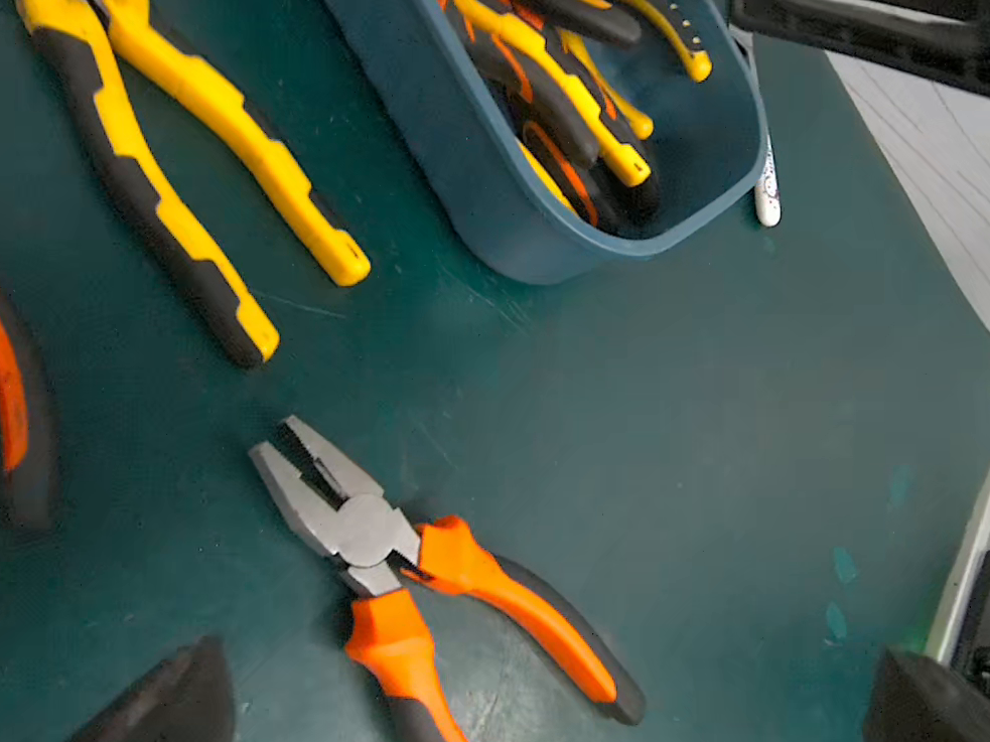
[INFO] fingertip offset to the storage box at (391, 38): 5.8 cm to the left; 5.9 cm up; 19.7 cm forward
